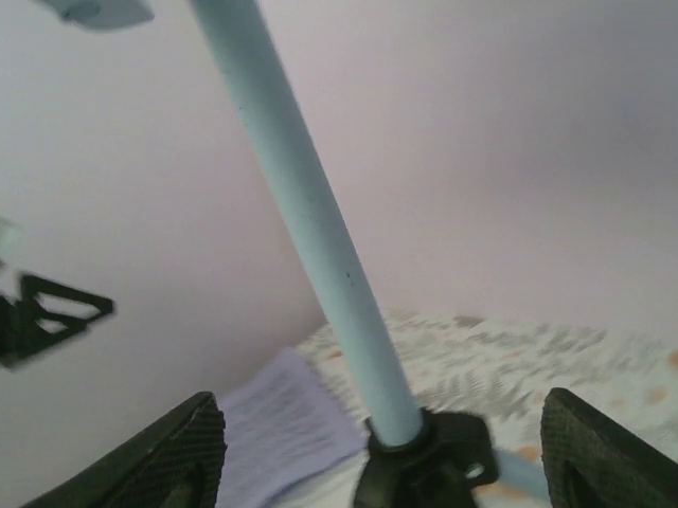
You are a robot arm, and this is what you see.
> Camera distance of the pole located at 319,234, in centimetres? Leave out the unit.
15.1
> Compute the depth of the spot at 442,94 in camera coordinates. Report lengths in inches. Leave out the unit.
22.4
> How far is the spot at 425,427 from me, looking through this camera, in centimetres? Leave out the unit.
17.1
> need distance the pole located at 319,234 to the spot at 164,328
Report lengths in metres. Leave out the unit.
0.700
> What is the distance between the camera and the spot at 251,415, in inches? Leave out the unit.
27.6
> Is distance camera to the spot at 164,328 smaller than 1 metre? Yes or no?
yes
